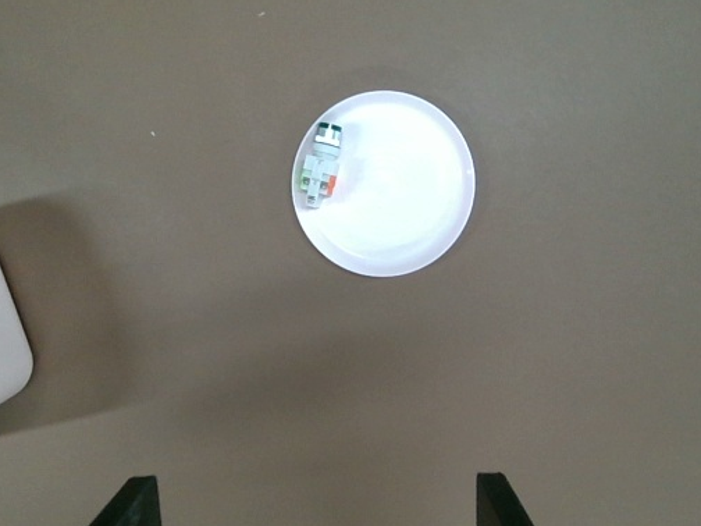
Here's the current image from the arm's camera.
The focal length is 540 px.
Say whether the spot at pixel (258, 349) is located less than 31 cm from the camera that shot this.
no
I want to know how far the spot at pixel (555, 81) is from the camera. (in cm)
From the viewpoint of this photo, the spot at pixel (555, 81) is 53.2 cm away.
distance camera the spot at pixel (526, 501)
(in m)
The camera sees the spot at pixel (526, 501) at a depth of 0.592 m.
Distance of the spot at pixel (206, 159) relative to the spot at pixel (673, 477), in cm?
Between the spot at pixel (673, 477) and the spot at pixel (206, 159), the distance is 61.4 cm.
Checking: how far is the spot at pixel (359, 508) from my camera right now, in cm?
Seen from the camera, the spot at pixel (359, 508) lies at a depth of 61.3 cm.
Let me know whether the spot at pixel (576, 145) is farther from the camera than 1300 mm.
no
